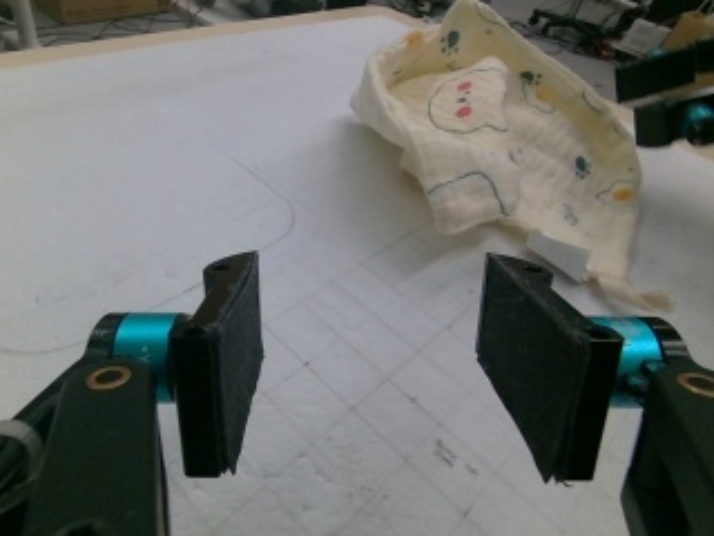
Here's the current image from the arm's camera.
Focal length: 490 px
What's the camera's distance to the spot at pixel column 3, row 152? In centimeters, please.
23.1cm

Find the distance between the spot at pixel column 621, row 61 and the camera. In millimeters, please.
3005mm

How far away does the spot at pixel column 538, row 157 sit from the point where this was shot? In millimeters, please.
309mm

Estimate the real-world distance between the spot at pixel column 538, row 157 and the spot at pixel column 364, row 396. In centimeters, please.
20.8cm

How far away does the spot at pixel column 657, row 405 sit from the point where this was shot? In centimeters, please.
6.7cm

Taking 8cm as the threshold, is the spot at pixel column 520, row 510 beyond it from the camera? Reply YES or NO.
YES

